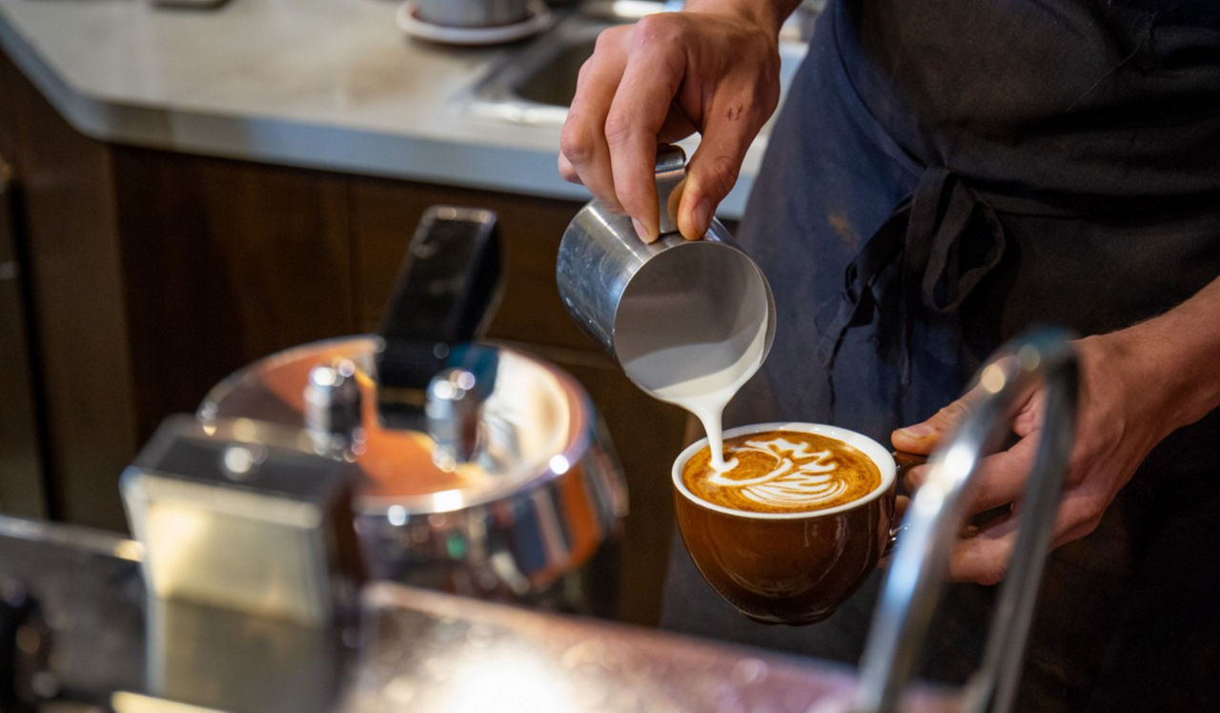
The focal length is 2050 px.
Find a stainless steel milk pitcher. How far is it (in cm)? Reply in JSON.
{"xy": [663, 288], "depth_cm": 88.9}
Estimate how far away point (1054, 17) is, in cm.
95.1
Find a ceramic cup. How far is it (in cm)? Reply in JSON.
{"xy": [789, 542], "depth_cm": 83.4}
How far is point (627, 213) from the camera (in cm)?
85.6
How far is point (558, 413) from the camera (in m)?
0.78
